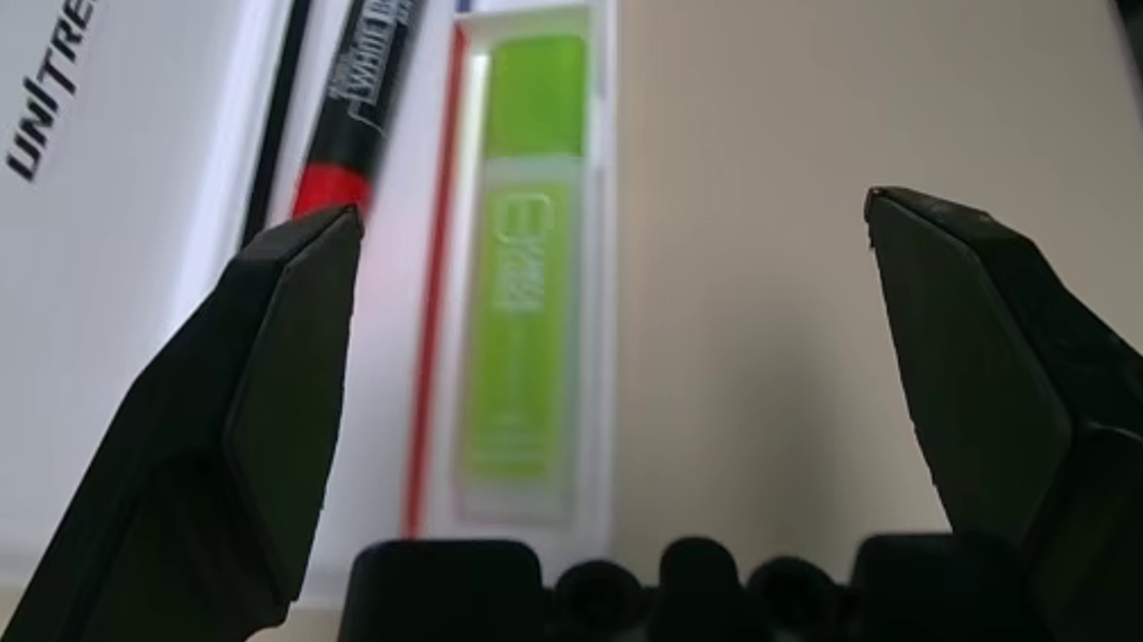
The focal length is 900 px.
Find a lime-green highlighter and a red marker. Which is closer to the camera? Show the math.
Lime-green highlighter: pixel (515, 448), depth ~ 17.6 cm
Red marker: pixel (345, 153), depth ~ 21.1 cm
Compare the depths: 17.6 < 21.1
Closer: lime-green highlighter
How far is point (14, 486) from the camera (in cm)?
16.0
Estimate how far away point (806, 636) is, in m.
0.06
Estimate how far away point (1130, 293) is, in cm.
17.8
